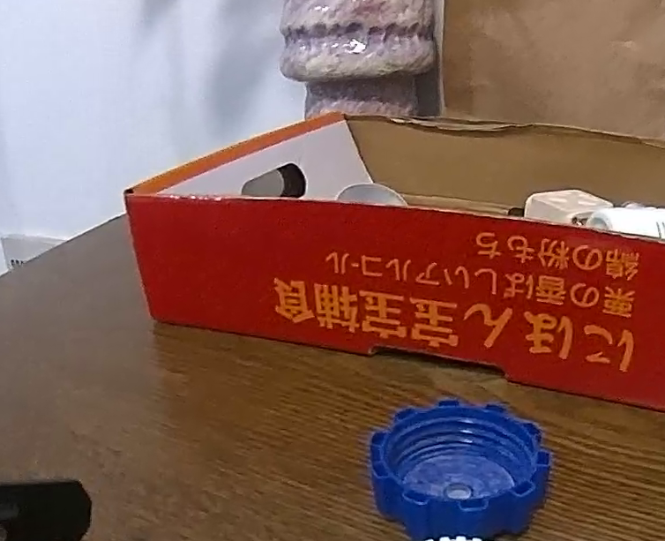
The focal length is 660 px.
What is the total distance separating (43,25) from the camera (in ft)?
3.093

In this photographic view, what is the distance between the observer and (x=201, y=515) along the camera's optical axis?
0.655 feet

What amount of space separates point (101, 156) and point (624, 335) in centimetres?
88.9

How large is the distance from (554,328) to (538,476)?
76 millimetres

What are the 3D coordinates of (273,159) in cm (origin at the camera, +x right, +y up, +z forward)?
(-3.9, 7.2, 41.8)

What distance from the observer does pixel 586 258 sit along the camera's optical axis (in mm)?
216

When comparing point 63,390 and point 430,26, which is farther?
point 430,26

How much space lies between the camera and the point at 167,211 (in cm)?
30.3

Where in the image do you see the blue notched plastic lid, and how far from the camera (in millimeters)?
(462, 469), 190 millimeters

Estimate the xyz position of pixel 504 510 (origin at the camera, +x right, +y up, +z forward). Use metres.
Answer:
(0.046, -0.064, 0.164)

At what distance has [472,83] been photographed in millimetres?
536

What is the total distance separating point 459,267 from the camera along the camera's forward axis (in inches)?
9.54

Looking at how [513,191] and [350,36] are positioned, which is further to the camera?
[350,36]

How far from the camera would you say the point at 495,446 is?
0.630 ft

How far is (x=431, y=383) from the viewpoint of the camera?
10.23 inches

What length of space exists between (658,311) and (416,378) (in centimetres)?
10.1

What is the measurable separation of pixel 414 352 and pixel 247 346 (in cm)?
7.8

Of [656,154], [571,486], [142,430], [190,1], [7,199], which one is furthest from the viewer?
[7,199]
